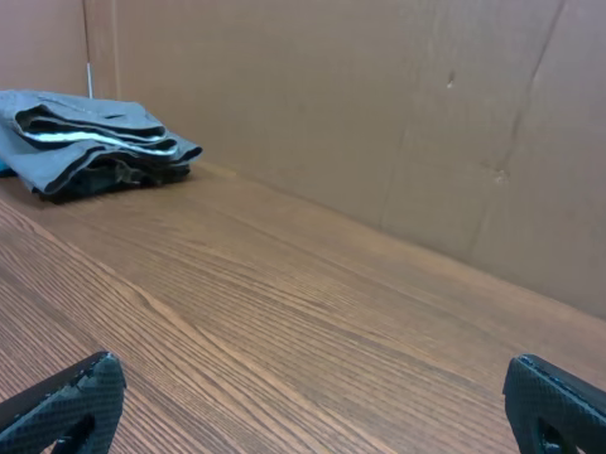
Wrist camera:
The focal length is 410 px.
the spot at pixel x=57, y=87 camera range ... 949 mm
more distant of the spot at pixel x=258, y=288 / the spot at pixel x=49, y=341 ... the spot at pixel x=258, y=288
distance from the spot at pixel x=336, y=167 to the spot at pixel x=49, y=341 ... 484 mm
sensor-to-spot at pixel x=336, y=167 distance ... 695 mm
